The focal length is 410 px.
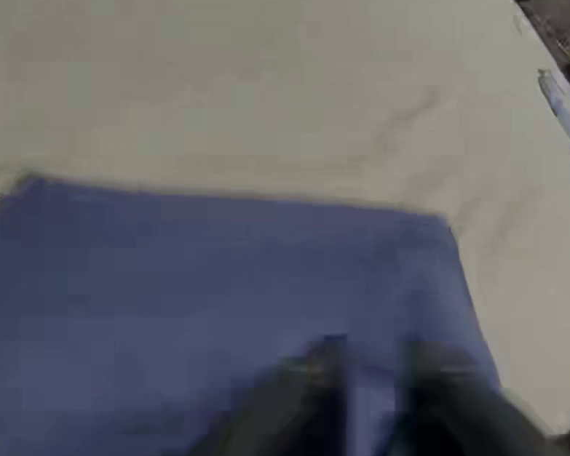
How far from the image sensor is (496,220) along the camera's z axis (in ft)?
1.081

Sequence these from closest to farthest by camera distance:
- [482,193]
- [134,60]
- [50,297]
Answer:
1. [50,297]
2. [134,60]
3. [482,193]

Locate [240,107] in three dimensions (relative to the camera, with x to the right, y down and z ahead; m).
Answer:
(-0.027, -0.069, 0.234)

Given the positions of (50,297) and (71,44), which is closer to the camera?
(50,297)

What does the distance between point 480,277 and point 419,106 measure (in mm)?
159

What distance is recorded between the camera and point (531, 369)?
0.890 ft

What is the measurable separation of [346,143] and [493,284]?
157mm

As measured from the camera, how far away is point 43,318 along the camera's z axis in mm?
134

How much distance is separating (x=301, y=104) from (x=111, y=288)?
169 mm

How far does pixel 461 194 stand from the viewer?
0.316 meters

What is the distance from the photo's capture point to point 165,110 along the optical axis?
20.7cm

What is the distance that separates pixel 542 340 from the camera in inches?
11.60

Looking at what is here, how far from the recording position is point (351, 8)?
0.354 meters

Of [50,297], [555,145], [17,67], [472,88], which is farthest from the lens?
[555,145]

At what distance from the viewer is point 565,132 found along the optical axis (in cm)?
57.1

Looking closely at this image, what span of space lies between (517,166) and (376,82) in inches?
7.94

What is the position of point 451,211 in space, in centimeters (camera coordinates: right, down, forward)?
(12.6, -1.1, 29.8)

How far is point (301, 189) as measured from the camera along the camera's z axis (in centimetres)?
23.2

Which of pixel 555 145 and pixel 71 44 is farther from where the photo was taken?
pixel 555 145

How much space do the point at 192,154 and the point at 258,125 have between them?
0.161 ft

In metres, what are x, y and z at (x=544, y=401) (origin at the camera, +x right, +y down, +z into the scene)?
(0.191, 0.146, 0.264)

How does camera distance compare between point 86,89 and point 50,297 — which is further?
point 86,89

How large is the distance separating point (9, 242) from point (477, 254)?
0.294 metres
